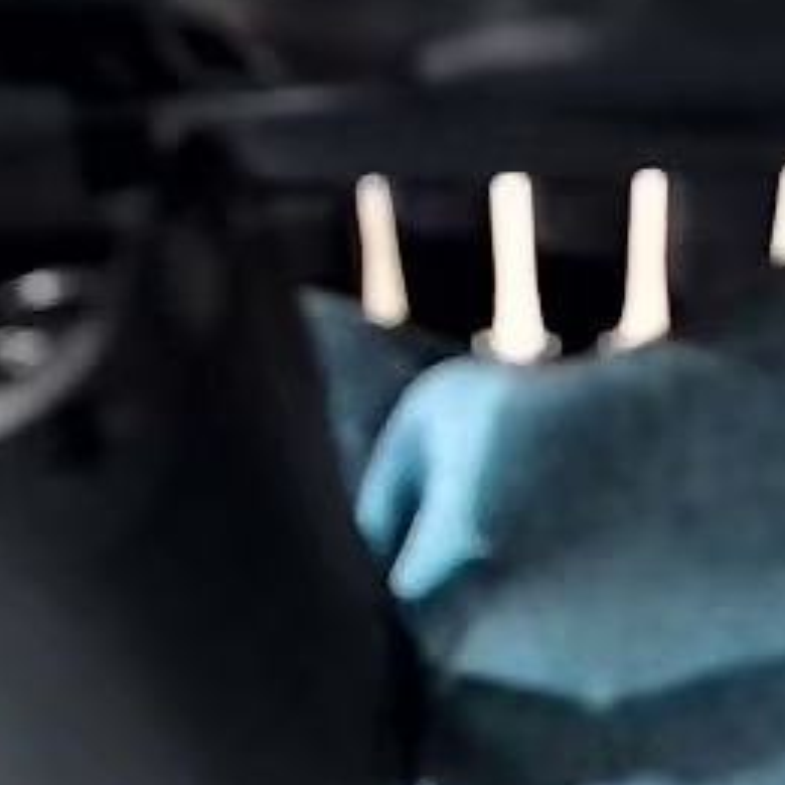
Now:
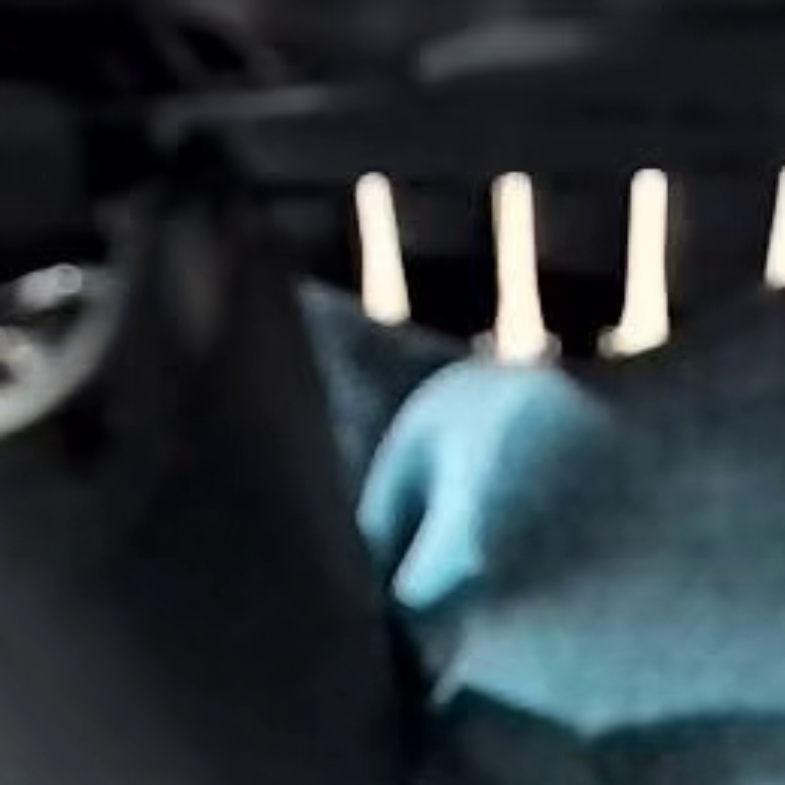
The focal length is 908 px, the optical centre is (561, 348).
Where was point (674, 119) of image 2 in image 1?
on the gripper
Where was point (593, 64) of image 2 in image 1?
on the gripper
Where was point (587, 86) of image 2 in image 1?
on the gripper
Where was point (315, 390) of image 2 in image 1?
on the gripper
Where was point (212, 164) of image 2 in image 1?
on the gripper
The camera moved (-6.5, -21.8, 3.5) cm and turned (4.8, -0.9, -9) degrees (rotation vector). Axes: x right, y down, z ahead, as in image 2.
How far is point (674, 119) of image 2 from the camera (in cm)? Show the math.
Same point in image 1: it moves with the camera, so can't triangulate
Depth by eye ≈ 7.1 cm
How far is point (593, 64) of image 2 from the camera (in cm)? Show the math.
Same point in image 1: it moves with the camera, so can't triangulate
Depth by eye ≈ 6.2 cm
